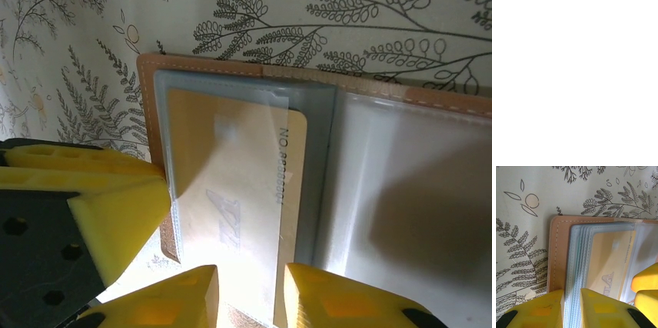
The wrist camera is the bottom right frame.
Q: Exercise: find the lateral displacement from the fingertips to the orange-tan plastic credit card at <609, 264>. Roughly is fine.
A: Right by 3 cm.
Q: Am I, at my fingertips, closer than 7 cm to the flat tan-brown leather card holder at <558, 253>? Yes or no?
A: Yes.
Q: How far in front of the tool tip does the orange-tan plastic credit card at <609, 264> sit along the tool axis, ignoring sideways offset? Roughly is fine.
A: About 2 cm.
